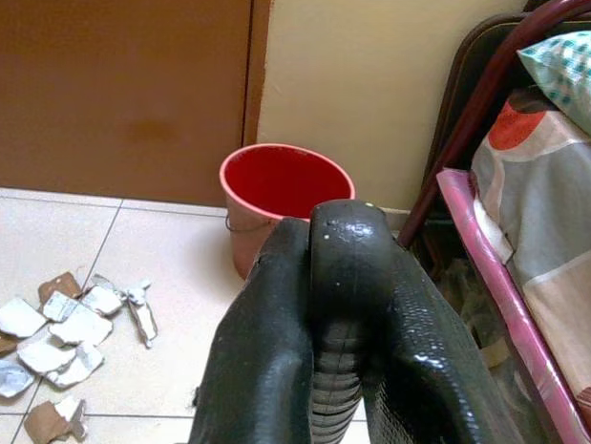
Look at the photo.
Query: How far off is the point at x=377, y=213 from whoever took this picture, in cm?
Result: 7.4 centimeters
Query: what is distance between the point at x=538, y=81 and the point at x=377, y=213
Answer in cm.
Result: 82.4 centimeters
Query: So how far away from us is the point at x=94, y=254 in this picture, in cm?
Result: 102.3 centimeters
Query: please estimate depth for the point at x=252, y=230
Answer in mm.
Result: 857 millimeters
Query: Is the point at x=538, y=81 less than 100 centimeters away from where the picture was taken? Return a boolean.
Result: true
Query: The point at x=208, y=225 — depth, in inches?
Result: 45.2 inches
